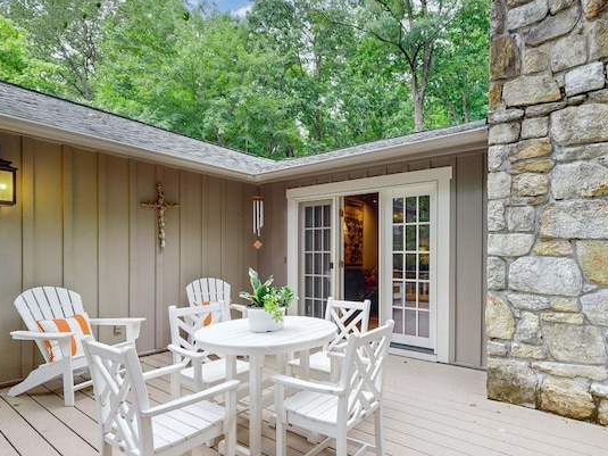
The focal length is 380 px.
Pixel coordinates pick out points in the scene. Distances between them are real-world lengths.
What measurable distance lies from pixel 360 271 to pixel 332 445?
16.5ft

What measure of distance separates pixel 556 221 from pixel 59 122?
4463mm

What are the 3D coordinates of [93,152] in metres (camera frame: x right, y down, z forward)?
(-2.22, -0.79, 4.03)

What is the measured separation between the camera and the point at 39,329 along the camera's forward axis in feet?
10.5

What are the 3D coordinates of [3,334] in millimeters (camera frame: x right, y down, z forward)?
(-2668, 951, 3363)

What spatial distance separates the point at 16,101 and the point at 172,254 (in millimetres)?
2204

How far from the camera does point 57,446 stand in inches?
91.7

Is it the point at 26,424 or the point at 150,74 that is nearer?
the point at 26,424

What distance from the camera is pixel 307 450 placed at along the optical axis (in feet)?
7.64

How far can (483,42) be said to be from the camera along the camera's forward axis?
10293 millimetres

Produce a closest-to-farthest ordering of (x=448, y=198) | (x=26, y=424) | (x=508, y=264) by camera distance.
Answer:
1. (x=26, y=424)
2. (x=508, y=264)
3. (x=448, y=198)

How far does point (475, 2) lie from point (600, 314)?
10028 millimetres

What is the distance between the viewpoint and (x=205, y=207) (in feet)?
16.8

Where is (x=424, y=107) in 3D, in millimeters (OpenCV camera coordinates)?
(3624, -3623, 11565)

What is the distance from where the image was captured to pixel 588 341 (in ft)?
9.01

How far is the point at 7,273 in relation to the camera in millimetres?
3387

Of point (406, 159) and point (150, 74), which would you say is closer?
point (406, 159)

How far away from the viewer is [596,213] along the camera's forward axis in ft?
9.01

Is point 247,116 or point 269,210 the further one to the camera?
point 247,116

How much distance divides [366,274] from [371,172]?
328 centimetres

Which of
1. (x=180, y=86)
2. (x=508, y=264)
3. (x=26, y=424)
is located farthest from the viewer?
(x=180, y=86)

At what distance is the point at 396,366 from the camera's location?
157 inches

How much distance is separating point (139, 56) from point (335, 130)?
6077 millimetres
